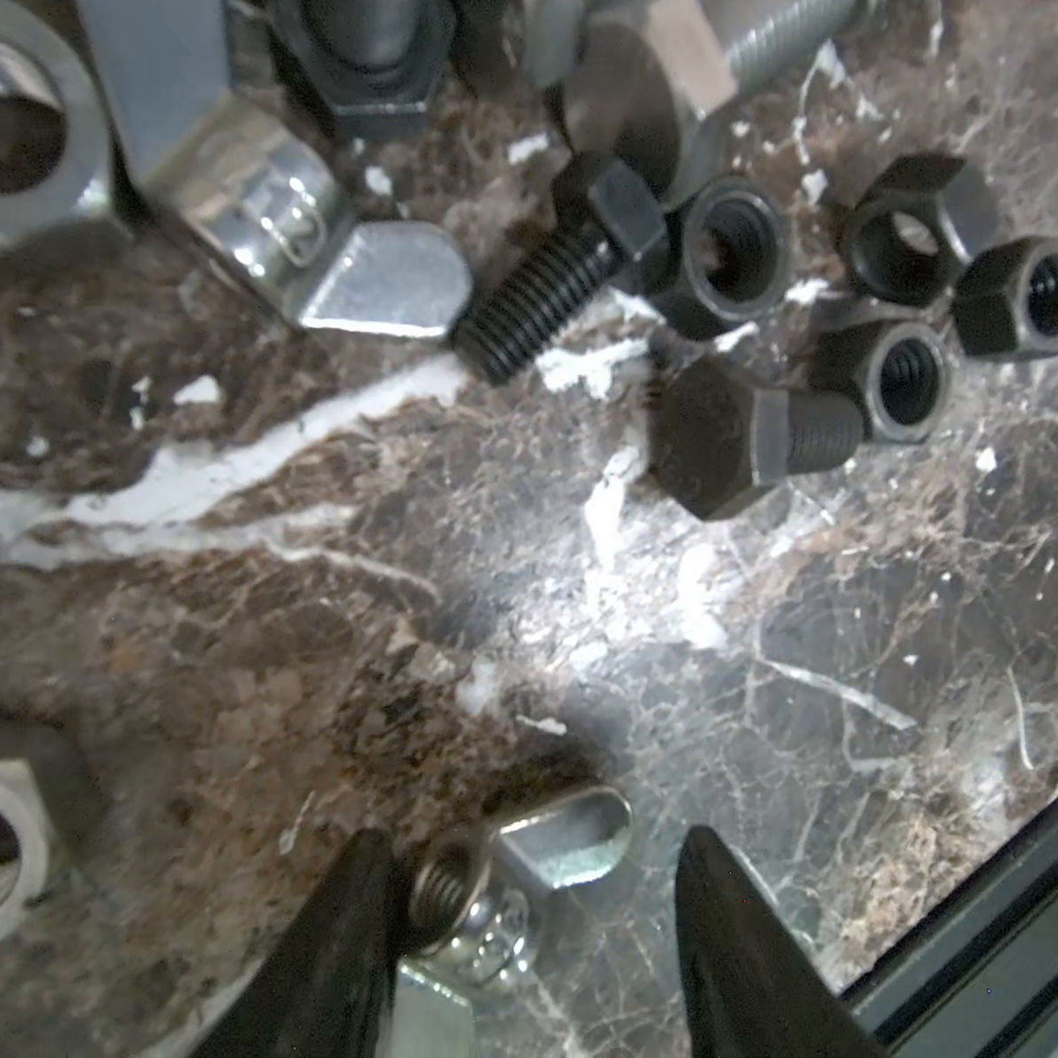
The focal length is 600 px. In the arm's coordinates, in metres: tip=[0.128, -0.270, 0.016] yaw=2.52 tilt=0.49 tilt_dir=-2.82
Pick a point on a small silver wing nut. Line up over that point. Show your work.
Small silver wing nut: at (453, 884)
Going straight down, the gripper lands at: (528, 871)
Error right in the image ≈ -0.012 m
Error up in the image ≈ -0.001 m
Image right, in the arm's axes = (cos(yaw), sin(yaw)) = (cos(2.52), sin(2.52)) = (-0.813, 0.582)
Image up, in the arm's axes = (-sin(yaw), cos(yaw)) = (-0.582, -0.813)
Move = error right · image right + error up · image up = -0.012 · (-0.813, 0.582) + (-0.001) · (-0.582, -0.813) = (0.010, -0.006) m
New position = tip + move = (0.128, -0.270) + (0.010, -0.006) = (0.138, -0.276) m
Length of the move = √(0.010² + (-0.006)²) = 0.012 m
Already lined up (within 0.02 m)? 0.012 < 0.02, so yes
